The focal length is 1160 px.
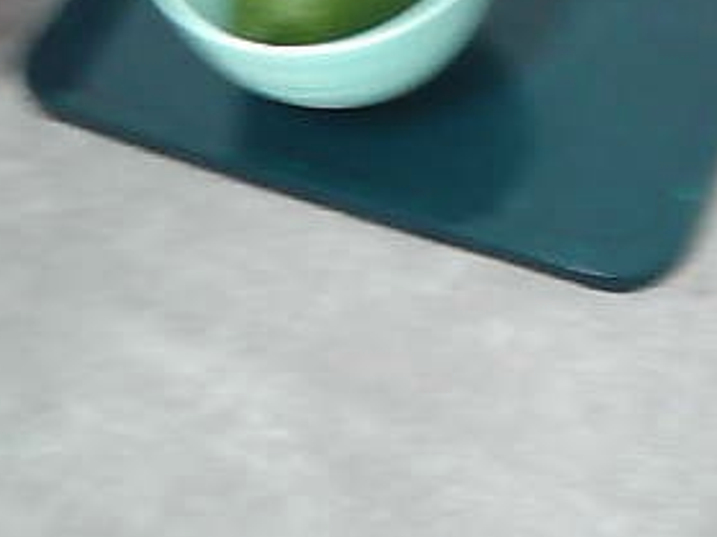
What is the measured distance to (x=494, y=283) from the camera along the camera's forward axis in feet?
1.255

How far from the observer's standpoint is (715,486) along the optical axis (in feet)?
1.082

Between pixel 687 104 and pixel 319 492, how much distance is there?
0.612 feet

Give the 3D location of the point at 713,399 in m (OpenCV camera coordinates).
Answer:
(0.108, 0.040, 0.346)

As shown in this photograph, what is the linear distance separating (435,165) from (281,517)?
13.7 centimetres

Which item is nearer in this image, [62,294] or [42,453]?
[42,453]

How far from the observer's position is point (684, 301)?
1.200ft

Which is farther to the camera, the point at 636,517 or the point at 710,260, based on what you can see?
the point at 710,260

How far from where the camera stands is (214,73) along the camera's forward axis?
1.494 ft

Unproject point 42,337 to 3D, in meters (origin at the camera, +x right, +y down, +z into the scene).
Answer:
(-0.107, 0.024, 0.402)

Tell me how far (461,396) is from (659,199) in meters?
0.096

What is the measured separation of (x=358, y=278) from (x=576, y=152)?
0.088 metres

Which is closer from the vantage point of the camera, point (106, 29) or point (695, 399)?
point (695, 399)

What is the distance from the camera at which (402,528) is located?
34.1 centimetres

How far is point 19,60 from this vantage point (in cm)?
47.7

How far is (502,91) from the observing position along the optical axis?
424 mm

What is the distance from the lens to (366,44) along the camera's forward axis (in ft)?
1.229
